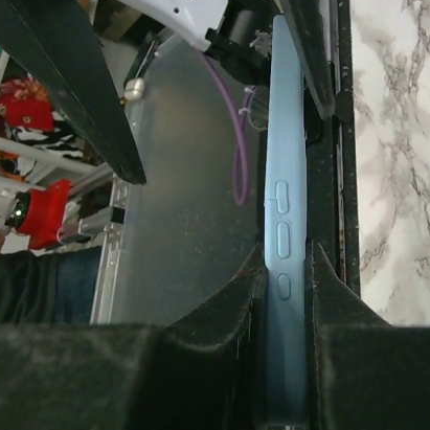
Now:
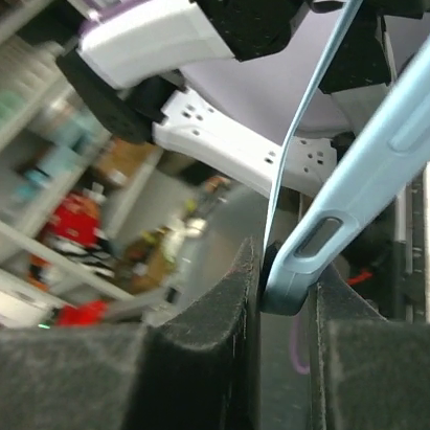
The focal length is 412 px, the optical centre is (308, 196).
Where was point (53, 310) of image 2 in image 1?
[18, 195]
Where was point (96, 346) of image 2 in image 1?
on the gripper
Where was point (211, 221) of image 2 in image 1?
[148, 78]
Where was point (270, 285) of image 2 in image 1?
moved
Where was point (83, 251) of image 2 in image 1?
[43, 136]
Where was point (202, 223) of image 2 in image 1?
[139, 82]
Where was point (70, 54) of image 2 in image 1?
moved
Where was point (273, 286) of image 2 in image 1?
moved
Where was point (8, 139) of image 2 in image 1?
out of view
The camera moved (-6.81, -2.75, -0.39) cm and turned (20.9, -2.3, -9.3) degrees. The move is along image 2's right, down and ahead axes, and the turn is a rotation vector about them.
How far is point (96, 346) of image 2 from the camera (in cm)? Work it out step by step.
Same point in image 1: it moves with the camera, so can't triangulate
Depth by eye ~ 4.0 cm
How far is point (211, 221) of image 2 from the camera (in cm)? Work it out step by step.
Same point in image 1: (148, 78)
Lens distortion: small
With the camera's turn undone = (148, 78) rotated by (-20.9, 2.3, 9.3) degrees = (181, 210)
Disparity in x = 181 - 211 = -30 px
Pixels from centre = 181 - 308 = -127 px
Depth = (focal length * move right - pixels from centre * move ahead) / disparity = (412 * (-6.81) - (-127) * (-0.39)) / (-30) = (-2805.72 - 49.53) / (-30) = -2855.25 / (-30) = 95.2 cm
